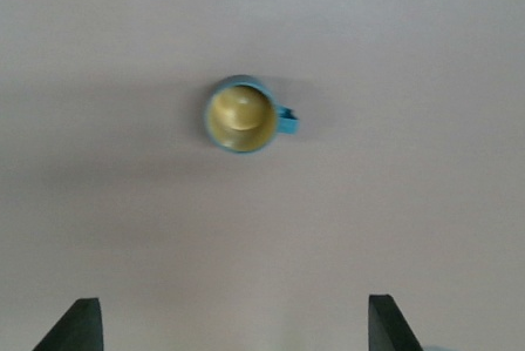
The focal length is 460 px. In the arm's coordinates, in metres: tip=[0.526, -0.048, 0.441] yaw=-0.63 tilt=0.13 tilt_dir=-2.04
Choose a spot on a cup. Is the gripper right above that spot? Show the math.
Cup: pixel (245, 116)
Going straight down, the gripper lands at: (246, 102)
Gap right in the picture: about -0.001 m
Gap up in the picture: about -0.018 m
Picture right, in the arm's axes = (cos(yaw), sin(yaw)) = (cos(-0.63), sin(-0.63)) = (0.808, -0.589)
Picture up, in the arm's axes = (-sin(yaw), cos(yaw)) = (0.589, 0.808)
Move = gap right * picture right + gap up * picture up = -0.001 * (0.808, -0.589) + (-0.018) * (0.589, 0.808) = (-0.011, -0.014) m
Target = tip + move = (0.526, -0.048) + (-0.011, -0.014) = (0.515, -0.062) m
Length of the move = sqrt((-0.011)^2 + (-0.014)^2) = 0.018 m
Lined up (within 0.02 m)? 0.018 < 0.02, so yes
